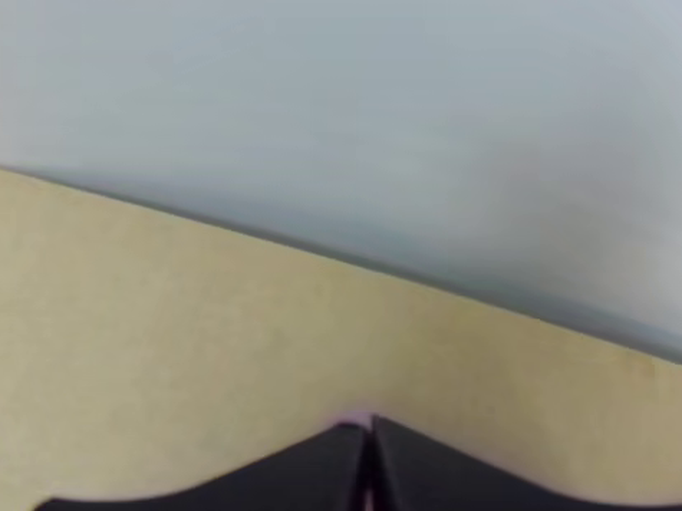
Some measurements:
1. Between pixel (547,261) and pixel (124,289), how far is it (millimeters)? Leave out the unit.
292
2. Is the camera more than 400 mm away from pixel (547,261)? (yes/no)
no
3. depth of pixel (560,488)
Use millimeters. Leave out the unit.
291
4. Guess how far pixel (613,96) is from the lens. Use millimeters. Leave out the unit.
210
